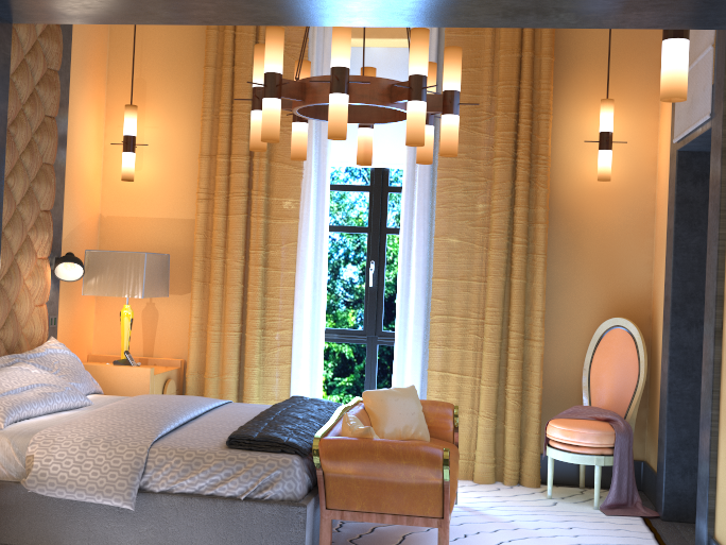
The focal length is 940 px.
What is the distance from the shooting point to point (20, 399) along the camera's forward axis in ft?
15.4

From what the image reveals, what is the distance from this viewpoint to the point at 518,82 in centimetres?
625

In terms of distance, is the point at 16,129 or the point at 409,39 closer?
the point at 409,39

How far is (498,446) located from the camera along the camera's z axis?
6308mm

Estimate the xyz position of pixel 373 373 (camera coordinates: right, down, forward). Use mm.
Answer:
(72, 728, 6813)

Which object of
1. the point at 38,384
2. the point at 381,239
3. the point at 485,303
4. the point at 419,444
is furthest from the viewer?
the point at 381,239

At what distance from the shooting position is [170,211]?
675 centimetres

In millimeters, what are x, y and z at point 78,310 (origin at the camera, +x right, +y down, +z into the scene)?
(-1984, 266, 6532)

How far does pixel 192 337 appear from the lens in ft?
21.4

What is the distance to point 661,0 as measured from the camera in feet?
8.13

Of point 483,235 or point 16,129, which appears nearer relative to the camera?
point 16,129

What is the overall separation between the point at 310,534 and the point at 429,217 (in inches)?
108

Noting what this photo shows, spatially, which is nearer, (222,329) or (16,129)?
(16,129)

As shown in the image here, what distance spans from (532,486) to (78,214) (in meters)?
3.57

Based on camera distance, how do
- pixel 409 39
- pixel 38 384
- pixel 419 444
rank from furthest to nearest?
pixel 38 384
pixel 409 39
pixel 419 444

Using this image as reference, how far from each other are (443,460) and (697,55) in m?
2.57

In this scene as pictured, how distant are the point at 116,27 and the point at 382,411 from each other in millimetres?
3506

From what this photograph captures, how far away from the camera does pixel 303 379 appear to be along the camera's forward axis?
21.2 ft

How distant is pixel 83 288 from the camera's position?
610 centimetres

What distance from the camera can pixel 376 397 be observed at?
5460 millimetres

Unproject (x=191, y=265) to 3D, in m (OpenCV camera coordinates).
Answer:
(-1.23, -0.05, 6.72)

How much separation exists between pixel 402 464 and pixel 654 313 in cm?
277

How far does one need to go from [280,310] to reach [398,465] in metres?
2.51
